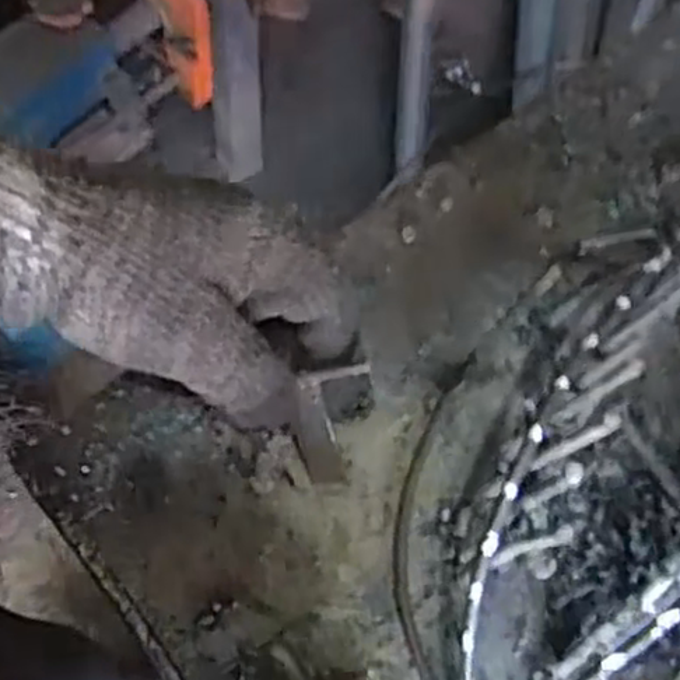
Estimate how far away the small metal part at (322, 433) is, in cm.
38.0
